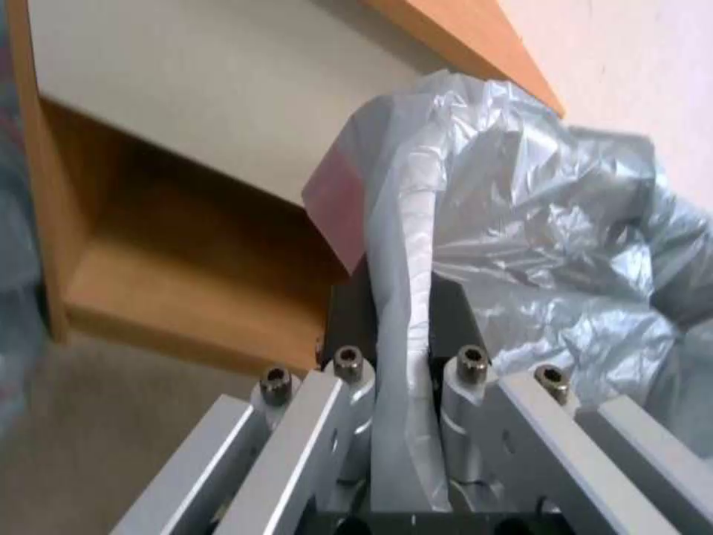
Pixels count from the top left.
farther from camera: point (179, 78) or point (123, 360)?
1) point (179, 78)
2) point (123, 360)
=> 2
Along the optical axis, what's the offset from point (55, 140) to point (70, 478)?
1) 32.5cm
2) 16.0cm
3) 7.9cm
4) 3.9cm
=> 3
i need the depth for point (513, 69)
1) 28.7cm
2) 17.3cm
=> 1
